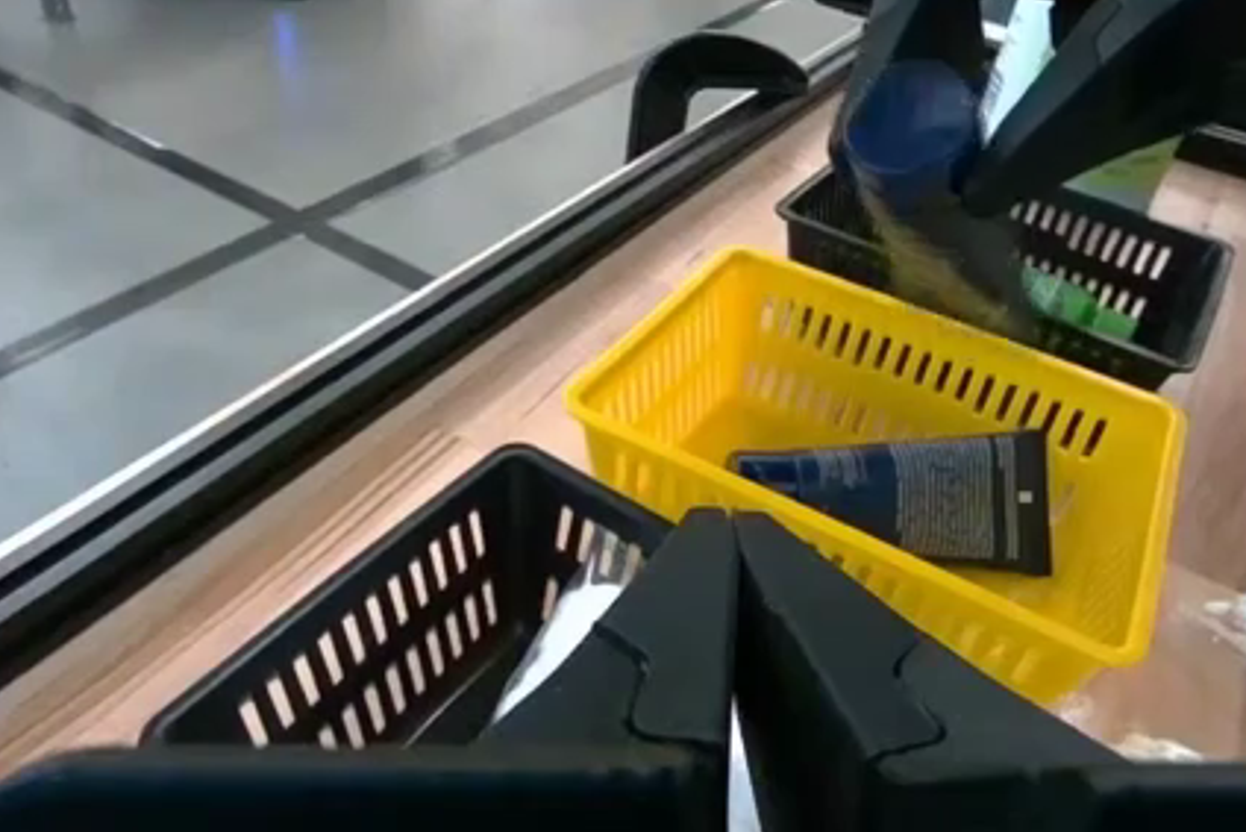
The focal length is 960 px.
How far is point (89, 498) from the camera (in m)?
0.28
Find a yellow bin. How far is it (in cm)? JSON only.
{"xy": [780, 357], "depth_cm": 33.8}
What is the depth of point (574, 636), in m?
0.22
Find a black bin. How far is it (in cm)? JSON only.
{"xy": [1150, 266], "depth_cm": 39.3}
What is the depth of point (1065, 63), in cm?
20.6
